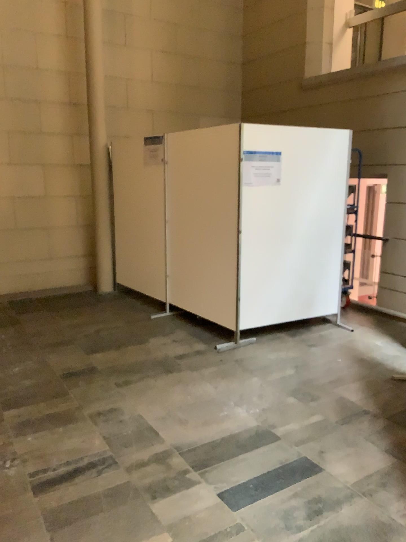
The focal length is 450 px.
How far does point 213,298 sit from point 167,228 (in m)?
1.03

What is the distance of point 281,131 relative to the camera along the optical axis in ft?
13.1

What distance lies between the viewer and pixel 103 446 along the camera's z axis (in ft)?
8.41

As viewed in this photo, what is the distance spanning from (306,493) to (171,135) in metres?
3.53

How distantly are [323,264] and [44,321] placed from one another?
2891 mm

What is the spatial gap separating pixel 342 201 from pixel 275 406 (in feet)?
7.65

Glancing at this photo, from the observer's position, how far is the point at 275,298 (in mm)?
4281

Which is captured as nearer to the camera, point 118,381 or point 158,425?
point 158,425

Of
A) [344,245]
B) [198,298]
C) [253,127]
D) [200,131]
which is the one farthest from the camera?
[344,245]

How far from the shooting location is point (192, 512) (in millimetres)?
2084

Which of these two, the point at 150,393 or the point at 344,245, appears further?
the point at 344,245

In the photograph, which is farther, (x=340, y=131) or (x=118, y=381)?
(x=340, y=131)

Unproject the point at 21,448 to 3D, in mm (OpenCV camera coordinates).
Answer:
(-1024, 1005, 2541)

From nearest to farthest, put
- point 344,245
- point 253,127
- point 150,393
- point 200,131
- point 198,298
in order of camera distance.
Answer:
point 150,393
point 253,127
point 200,131
point 198,298
point 344,245

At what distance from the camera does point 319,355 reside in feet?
12.7

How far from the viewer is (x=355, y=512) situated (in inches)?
82.0

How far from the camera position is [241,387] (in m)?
3.30

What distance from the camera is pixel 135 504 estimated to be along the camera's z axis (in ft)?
7.00

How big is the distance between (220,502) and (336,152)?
10.9 feet

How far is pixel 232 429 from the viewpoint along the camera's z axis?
2.74 m

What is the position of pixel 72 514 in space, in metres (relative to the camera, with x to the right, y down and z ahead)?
(-0.60, 1.12, 2.07)

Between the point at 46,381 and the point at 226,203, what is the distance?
6.76ft

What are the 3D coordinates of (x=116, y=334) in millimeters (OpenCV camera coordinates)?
(-844, 627, 4367)
